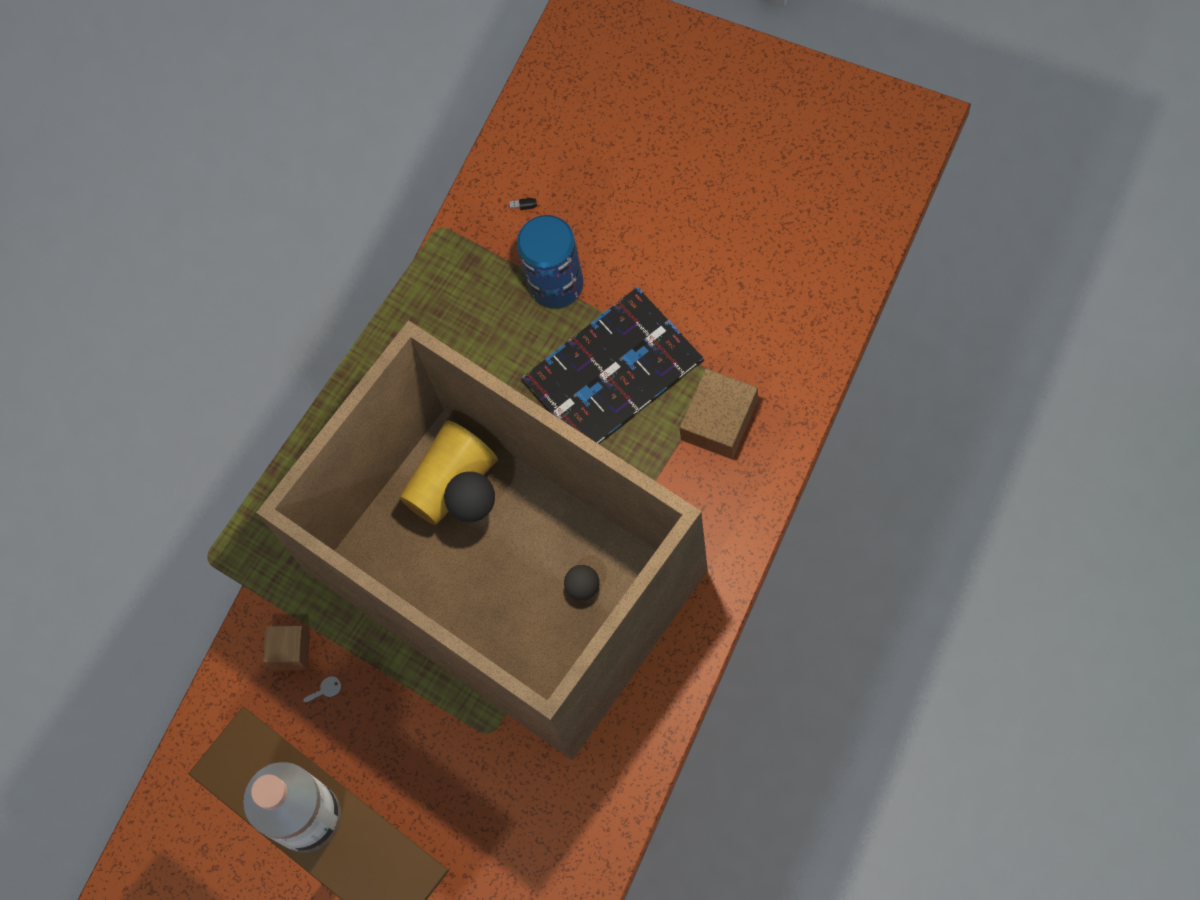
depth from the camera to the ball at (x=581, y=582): 2.06 m.
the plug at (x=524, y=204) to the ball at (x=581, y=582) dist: 0.49 m.
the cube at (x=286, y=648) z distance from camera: 2.07 m.
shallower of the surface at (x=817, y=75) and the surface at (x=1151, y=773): The surface at (x=817, y=75).
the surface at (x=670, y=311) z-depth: 2.21 m.
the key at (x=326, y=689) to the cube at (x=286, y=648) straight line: 0.07 m.
